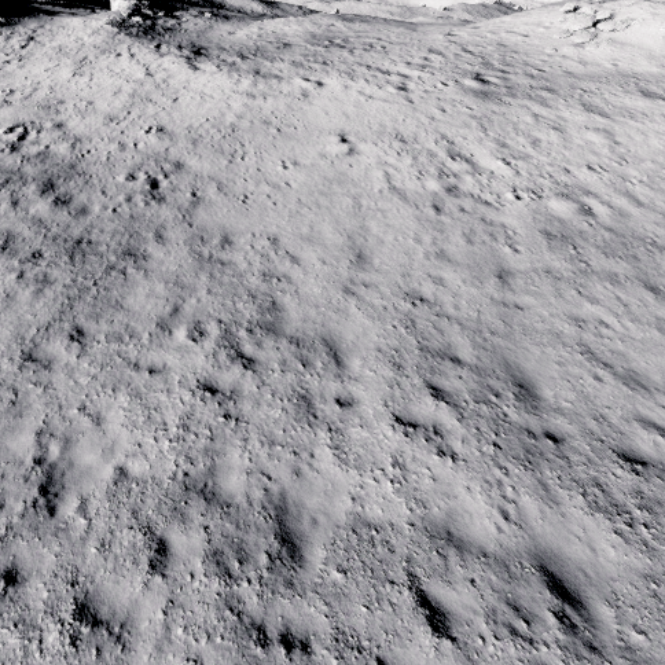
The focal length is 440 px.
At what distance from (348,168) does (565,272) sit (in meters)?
8.93

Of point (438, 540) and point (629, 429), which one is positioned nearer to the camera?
point (438, 540)

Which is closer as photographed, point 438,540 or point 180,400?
point 438,540

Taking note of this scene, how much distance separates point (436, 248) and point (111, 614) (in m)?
11.6

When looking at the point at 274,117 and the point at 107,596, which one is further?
the point at 274,117

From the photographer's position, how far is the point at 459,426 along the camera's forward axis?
341 inches

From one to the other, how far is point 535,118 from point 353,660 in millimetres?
22586

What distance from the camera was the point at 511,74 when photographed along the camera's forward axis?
2455 cm

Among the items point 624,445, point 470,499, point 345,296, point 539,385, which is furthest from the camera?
point 345,296

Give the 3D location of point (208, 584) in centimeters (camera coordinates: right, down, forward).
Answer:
(-179, 362, 649)

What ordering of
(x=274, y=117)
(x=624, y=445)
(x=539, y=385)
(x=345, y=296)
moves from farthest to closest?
(x=274, y=117) → (x=345, y=296) → (x=539, y=385) → (x=624, y=445)

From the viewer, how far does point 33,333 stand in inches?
401

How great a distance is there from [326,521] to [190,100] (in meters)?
22.1

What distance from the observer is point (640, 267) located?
12883mm

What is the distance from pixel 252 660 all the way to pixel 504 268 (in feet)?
36.5

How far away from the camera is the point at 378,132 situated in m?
19.7

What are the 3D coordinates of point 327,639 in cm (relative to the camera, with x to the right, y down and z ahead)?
(-6, 407, 602)

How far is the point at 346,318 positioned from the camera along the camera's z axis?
11025 mm

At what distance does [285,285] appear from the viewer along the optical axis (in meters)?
11.9

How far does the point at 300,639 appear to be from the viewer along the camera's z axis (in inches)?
237

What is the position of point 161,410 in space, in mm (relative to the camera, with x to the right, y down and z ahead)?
(-3381, 1517, 8759)

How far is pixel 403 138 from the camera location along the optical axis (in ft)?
63.3

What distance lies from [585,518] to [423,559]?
113 inches
